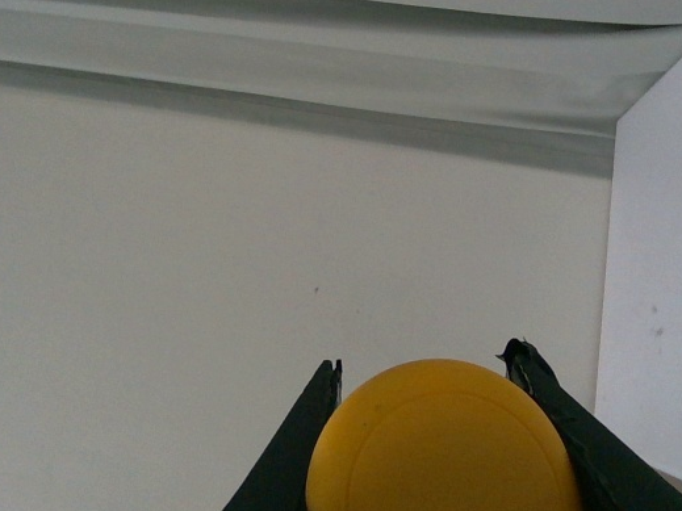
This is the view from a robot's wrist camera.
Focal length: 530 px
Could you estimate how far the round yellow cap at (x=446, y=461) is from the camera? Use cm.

6.8 centimeters.

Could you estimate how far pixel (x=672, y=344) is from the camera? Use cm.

55.9 centimeters.

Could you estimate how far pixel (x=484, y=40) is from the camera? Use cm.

59.0 centimeters.

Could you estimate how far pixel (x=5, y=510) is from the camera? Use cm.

80.6 centimeters.

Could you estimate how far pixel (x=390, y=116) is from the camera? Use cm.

82.6 centimeters.

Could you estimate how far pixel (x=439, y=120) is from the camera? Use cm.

82.1 centimeters.

